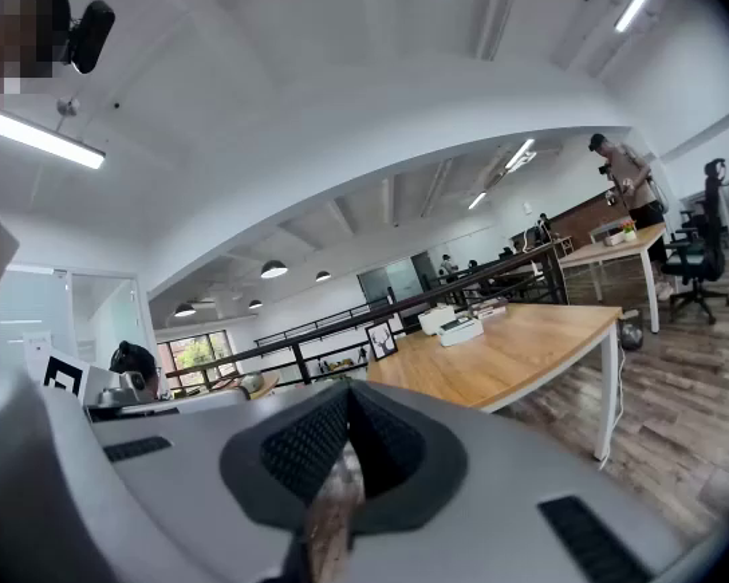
Prompt: Looking at this photo, is the surface at x=500, y=397 or the surface at x=266, y=241 farther from where the picture was taken? Return JSON.
Response: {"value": "surface at x=266, y=241"}

Prompt: quick q: the surface at x=239, y=130 farther from cam than the surface at x=190, y=322? Return JSON.
Response: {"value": false}

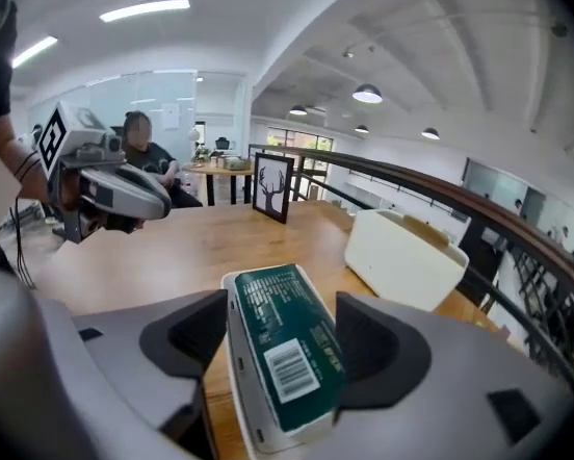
Prompt: Looking at this photo, is the surface at x=303, y=360 or the surface at x=246, y=277 farther from where the picture was taken? Return JSON.
Response: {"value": "surface at x=246, y=277"}

Prompt: quick q: the surface at x=280, y=190 farther from cam than the surface at x=384, y=87? Return JSON.
Response: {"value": false}

